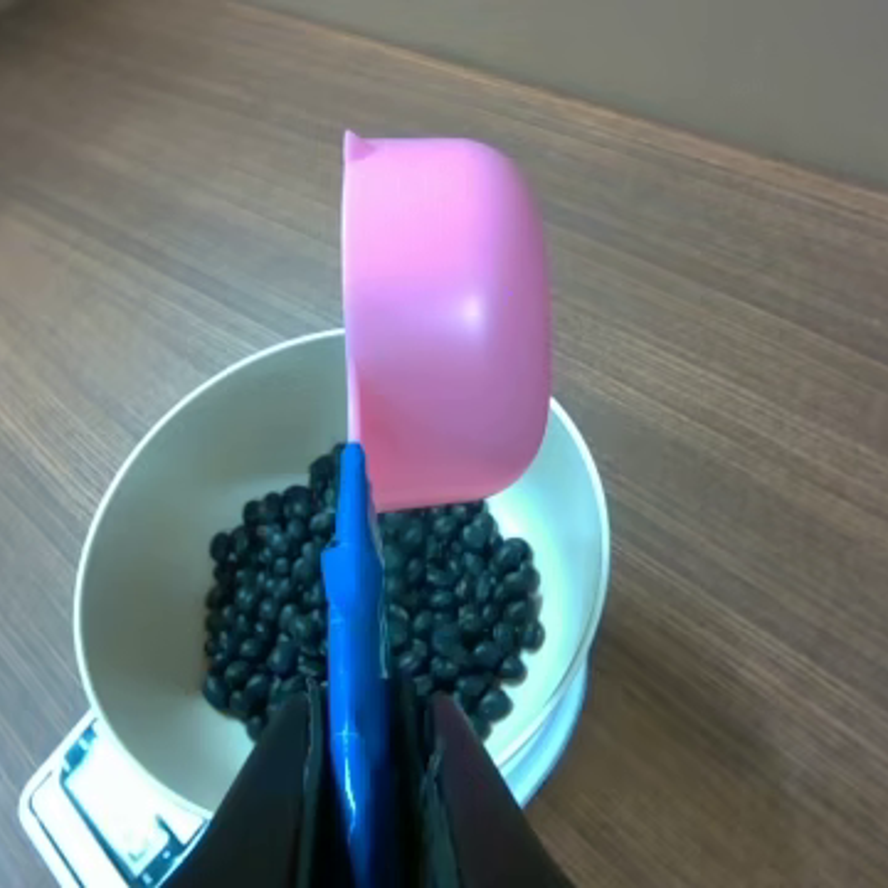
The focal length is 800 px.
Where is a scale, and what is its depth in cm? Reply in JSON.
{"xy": [114, 837], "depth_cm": 29.6}
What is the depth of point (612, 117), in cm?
46.7
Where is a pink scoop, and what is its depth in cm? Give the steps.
Position in the image: (442, 230)
Opposite edges: (346, 322), (549, 316)
Size in the image = √((549 − 346)² + (322 − 316)²) = 203 px
Actual size ≈ 3.3 cm
Depth = focal length × actual size ÷ size in the image = 800 × 3.3 ÷ 203 = 13.0 cm
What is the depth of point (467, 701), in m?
0.259
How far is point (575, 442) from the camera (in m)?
0.237
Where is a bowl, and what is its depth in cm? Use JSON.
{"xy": [228, 447], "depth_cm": 30.5}
